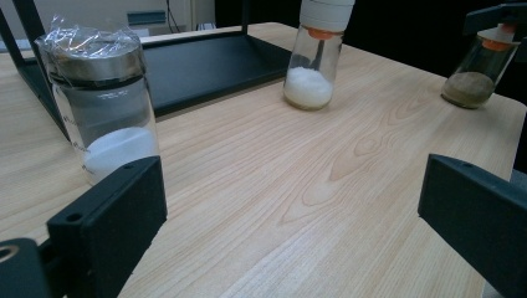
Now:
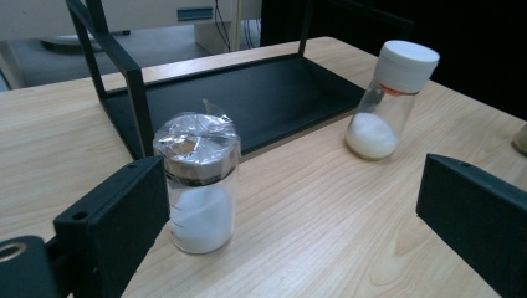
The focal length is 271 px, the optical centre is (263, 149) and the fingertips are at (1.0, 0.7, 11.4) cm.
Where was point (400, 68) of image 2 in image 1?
[321, 6]
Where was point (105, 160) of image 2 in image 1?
[17, 119]
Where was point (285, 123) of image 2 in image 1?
[223, 83]
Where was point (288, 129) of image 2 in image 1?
[225, 86]
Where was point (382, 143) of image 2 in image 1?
[317, 90]
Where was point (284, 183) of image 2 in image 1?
[218, 130]
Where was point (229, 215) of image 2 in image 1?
[151, 149]
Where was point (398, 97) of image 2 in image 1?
[325, 40]
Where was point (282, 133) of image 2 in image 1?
[219, 89]
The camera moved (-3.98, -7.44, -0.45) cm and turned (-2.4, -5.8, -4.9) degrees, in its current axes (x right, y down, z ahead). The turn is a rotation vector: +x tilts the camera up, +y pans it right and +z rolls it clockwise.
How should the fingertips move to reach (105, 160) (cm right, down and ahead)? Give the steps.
Match in image 1: (17, 119)
Lens distortion: small
With the camera's turn undone = (17, 119) rotated by (2.4, 5.8, 4.9) degrees = (65, 92)
Parallax in y = 92 - 160 = -68 px
Pixels from centre = 92 - 149 = -57 px
Depth = (focal length * move down - pixels from centre * move ahead) / parallax = (271 * (-7.44) - (-57) * (-0.45)) / (-68) = (-2016.24 - 25.65) / (-68) = -2041.89 / (-68) = 30.0 cm
Right of the camera ≈ -17.7 cm
Down from the camera ≈ 1.3 cm
From the fingertips = (right, down, depth) - fingertips = (-17.7, 1.3, 30.0) - (1.0, 0.7, 11.4) = (-18.7, 0.6, 18.6) cm
Would closing now pinch that exact spot? no
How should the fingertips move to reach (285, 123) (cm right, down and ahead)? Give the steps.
Match in image 1: (223, 83)
Lens distortion: small
With the camera's turn undone = (223, 83) rotated by (2.4, 5.8, 4.9) degrees = (257, 69)
Parallax in y = 69 - 123 = -54 px
Pixels from centre = 69 - 149 = -80 px
Depth = (focal length * move down - pixels from centre * move ahead) / parallax = (271 * (-7.44) - (-80) * (-0.45)) / (-54) = (-2016.24 - 36) / (-54) = -2052.24 / (-54) = 38.0 cm
Right of the camera = (x - centre x) * depth / focal length = (285 - 263) * 38.0 / 271 = 3.1 cm
Down from the camera = (y - centre y) * depth / focal length = (123 - 149) * 38.0 / 271 = -3.6 cm
From the fingertips = (right, down, depth) - fingertips = (3.1, -3.6, 38.0) - (1.0, 0.7, 11.4) = (2.1, -4.3, 26.6) cm
Would closing now pinch that exact spot? no
